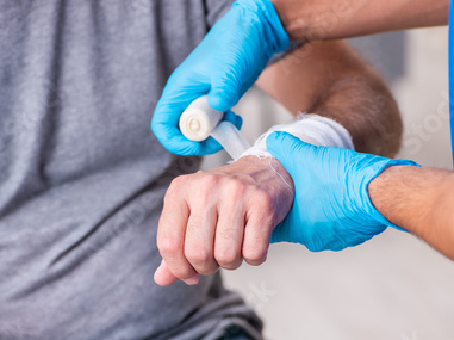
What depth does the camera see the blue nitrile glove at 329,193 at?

76.3 centimeters

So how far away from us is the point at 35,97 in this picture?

89.3 centimeters

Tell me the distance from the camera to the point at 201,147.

89.7 centimeters

